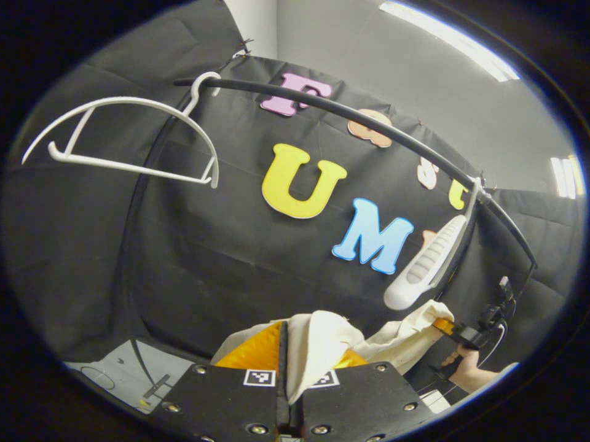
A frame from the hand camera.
Find the distance between the black rail near (328, 107) and the camera. Round it. Write 'skip' for anything that's not in the picture. 9 in
Tell me how far into the scene the point at (247, 223) sits, measured from the camera. Round it. 31 in
